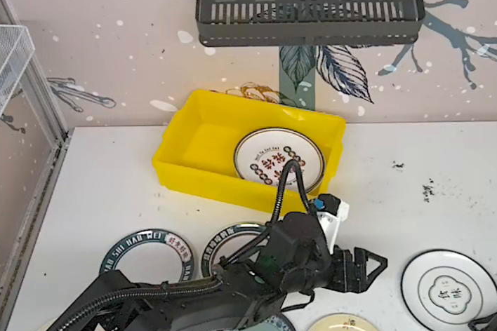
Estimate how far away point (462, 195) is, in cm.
112.2
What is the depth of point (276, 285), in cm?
70.5
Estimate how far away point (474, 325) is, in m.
0.873
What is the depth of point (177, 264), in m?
0.999
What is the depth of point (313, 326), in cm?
90.2
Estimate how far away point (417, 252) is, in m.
1.007
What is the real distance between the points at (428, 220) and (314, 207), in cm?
40.9
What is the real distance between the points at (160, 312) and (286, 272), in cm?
22.9
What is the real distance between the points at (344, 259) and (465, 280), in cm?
34.3
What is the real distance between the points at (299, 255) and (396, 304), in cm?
33.9
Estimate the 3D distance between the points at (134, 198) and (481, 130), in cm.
83.7
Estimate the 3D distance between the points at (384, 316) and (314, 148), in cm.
40.9
